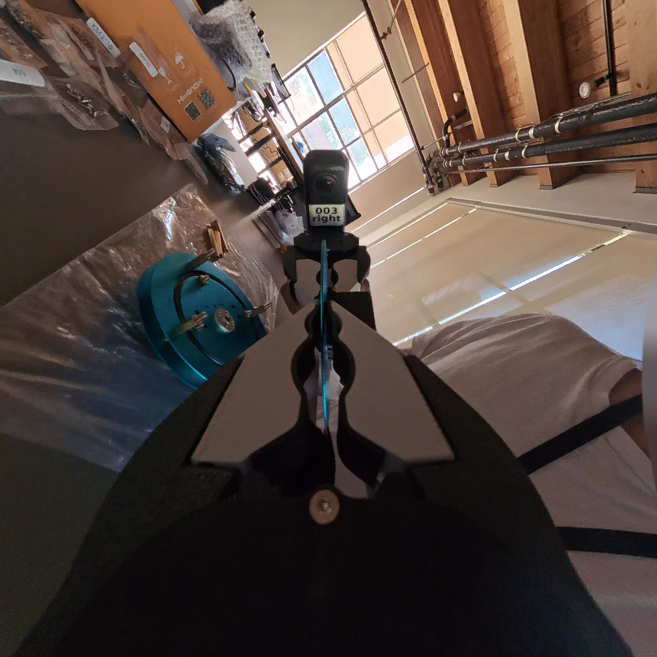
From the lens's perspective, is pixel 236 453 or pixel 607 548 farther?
pixel 607 548

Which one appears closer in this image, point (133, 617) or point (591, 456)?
point (133, 617)

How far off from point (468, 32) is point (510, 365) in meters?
5.26

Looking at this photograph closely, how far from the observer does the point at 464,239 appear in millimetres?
3682

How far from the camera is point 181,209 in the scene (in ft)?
0.95

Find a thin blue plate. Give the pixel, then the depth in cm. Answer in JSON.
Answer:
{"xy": [323, 355], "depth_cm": 15.9}

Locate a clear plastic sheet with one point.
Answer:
(71, 355)

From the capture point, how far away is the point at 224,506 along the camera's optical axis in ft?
0.17

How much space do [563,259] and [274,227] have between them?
273.0 cm

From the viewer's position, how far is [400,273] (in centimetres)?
398.3

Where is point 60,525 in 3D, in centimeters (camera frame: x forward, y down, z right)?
(10.6, 7.6, -10.3)

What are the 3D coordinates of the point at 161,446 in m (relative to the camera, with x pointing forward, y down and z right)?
(0.066, 0.028, -0.040)

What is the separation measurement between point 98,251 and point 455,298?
297.3cm

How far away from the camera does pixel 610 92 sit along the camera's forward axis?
2411 mm

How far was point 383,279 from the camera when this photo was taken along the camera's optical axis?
4.15 m

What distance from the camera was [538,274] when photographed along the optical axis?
7.716 feet

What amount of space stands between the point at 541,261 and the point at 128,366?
10.213 feet

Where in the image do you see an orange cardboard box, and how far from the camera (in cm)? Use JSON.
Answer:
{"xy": [160, 60], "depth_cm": 32.7}

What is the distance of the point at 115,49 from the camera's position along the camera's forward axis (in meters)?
0.31

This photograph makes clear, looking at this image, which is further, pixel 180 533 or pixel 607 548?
pixel 607 548
